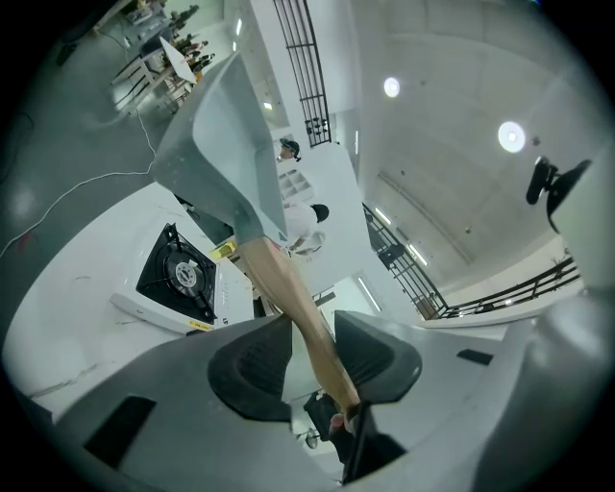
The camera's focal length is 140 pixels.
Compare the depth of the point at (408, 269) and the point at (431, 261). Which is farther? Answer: the point at (431, 261)
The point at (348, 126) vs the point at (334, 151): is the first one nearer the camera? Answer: no
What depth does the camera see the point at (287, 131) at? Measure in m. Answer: 3.54 m
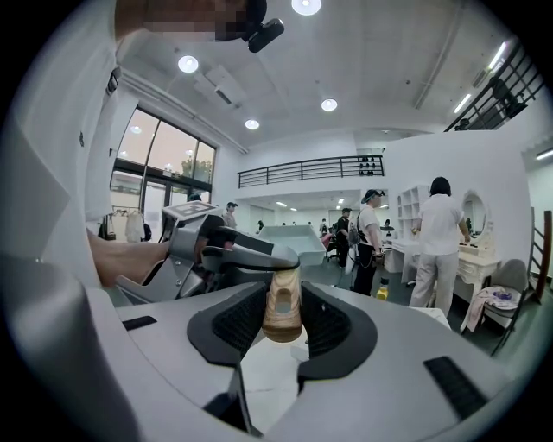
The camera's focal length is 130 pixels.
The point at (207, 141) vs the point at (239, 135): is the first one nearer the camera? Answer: yes
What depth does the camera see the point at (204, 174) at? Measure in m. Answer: 4.83 m
